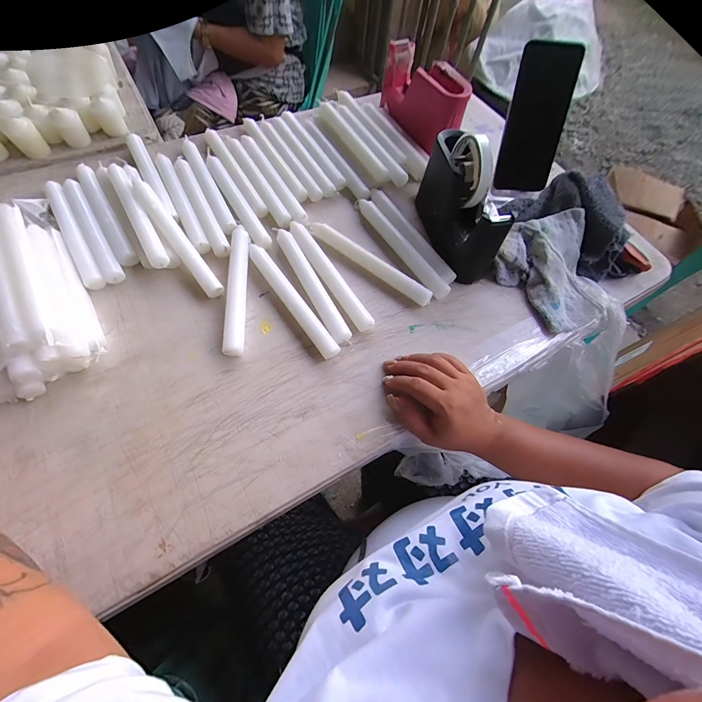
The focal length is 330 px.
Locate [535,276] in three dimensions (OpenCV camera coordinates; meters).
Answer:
(0.253, -0.102, 0.445)

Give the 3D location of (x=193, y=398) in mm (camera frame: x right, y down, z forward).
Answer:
(-169, 51, 351)

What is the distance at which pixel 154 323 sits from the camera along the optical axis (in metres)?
0.39

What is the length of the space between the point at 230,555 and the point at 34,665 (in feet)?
0.91

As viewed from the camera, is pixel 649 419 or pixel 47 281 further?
pixel 649 419

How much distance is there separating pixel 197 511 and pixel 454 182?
46.8 centimetres

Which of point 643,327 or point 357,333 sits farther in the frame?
point 643,327

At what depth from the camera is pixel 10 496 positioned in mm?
299

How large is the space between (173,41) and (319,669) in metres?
1.18

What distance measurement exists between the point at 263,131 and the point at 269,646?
0.73 meters

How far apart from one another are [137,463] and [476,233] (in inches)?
17.68

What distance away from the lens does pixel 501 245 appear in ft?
1.41

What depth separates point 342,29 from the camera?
1.98 m

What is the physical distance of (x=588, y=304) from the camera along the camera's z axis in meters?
0.44

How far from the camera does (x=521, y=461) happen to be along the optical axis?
354 mm

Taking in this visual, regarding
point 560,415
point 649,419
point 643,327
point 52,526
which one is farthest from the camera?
point 643,327

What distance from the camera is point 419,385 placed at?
33.5 centimetres

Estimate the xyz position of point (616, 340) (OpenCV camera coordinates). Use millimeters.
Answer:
(381, -15, 467)

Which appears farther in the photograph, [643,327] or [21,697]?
[643,327]

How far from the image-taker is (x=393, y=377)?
0.37 m

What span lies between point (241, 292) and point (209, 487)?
222 mm

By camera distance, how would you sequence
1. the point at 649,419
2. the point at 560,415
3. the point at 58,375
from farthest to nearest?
the point at 560,415, the point at 649,419, the point at 58,375

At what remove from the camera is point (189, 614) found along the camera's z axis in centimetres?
64.4
